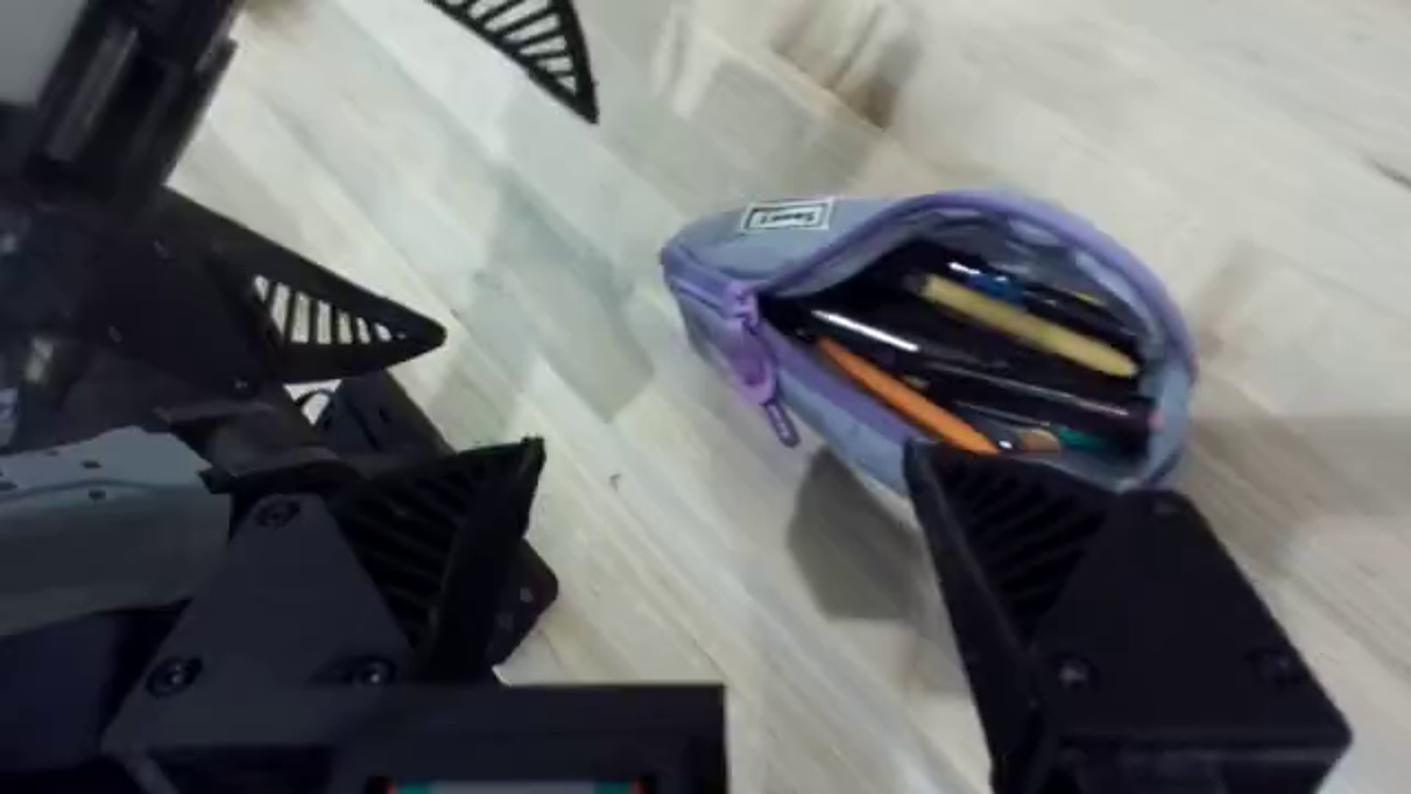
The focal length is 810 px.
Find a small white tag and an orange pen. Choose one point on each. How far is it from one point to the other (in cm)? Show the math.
Small white tag: at (772, 217), depth ≈ 34.3 cm
Orange pen: at (913, 406), depth ≈ 30.5 cm
Offset in the image plane ≈ 9.4 cm
Depth offset = 34.3 - 30.5 = 3.8 cm
Total distance = √(offset in the image plane² + depth offset²) = √(9.4² + 3.8²) = 10.1 cm
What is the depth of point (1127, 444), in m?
0.291
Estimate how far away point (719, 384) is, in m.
0.407
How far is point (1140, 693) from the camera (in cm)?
10.7
